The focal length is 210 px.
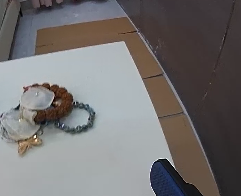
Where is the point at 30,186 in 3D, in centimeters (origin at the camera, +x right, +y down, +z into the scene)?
(-11.7, 12.3, 25.4)

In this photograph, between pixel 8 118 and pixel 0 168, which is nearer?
pixel 0 168

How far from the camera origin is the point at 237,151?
595mm

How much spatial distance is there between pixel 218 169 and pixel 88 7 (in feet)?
5.04

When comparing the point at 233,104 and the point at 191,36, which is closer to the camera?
the point at 233,104

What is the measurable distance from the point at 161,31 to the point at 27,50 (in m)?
0.83

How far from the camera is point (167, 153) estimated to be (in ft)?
0.97

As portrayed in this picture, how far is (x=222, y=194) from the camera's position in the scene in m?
0.66

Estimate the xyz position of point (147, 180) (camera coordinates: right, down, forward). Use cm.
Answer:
(4.0, 10.7, 27.0)

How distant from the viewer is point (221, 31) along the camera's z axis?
1.996 ft

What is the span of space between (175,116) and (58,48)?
80.3cm

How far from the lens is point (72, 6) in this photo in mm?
1708

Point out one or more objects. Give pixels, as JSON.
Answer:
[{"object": "brown bead bracelet", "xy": [59, 101]}, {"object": "grey bead bracelet", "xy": [79, 122]}]

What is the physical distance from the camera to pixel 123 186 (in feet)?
0.87

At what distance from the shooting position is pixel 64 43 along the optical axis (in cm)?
129.4

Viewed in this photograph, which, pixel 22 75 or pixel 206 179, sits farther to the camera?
pixel 206 179

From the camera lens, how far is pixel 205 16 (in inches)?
26.40

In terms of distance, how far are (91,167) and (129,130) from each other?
0.08 metres
